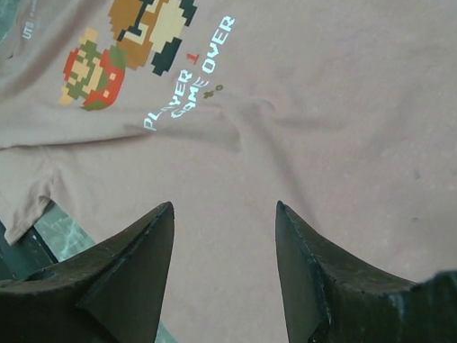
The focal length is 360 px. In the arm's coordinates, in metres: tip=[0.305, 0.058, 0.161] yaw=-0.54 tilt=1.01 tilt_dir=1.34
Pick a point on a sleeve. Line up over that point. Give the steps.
Sleeve: at (13, 178)
Spot straight below the gripper: (314, 203)
Gap right in the picture ≈ -0.391 m
Gap up in the picture ≈ 0.027 m
Picture right, in the arm's axes = (cos(yaw), sin(yaw)) = (cos(-0.54), sin(-0.54)) = (0.858, -0.514)
Picture up, in the arm's axes = (-sin(yaw), cos(yaw)) = (0.514, 0.858)
Move = gap right × picture right + gap up × picture up = -0.391 × (0.858, -0.514) + 0.027 × (0.514, 0.858) = (-0.322, 0.224) m
New position = tip + move = (0.305, 0.058) + (-0.322, 0.224) = (-0.017, 0.282) m
Length of the move = √((-0.322)² + 0.224²) = 0.392 m
Lined up before moving (within 0.02 m)? 0.392 ≥ 0.02, so no
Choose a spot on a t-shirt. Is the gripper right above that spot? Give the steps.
T-shirt: at (337, 86)
Spot straight below the gripper: (314, 203)
Gap right in the picture ≈ 0.021 m
Gap up in the picture ≈ 0.092 m
Picture right, in the arm's axes = (cos(yaw), sin(yaw)) = (cos(-0.54), sin(-0.54)) = (0.858, -0.514)
Picture up, in the arm's axes = (-sin(yaw), cos(yaw)) = (0.514, 0.858)
Move = gap right × picture right + gap up × picture up = 0.021 × (0.858, -0.514) + 0.092 × (0.514, 0.858) = (0.065, 0.068) m
New position = tip + move = (0.305, 0.058) + (0.065, 0.068) = (0.370, 0.126) m
Length of the move = √(0.065² + 0.068²) = 0.094 m
Lined up (within 0.02 m)? 0.094 ≥ 0.02, so no
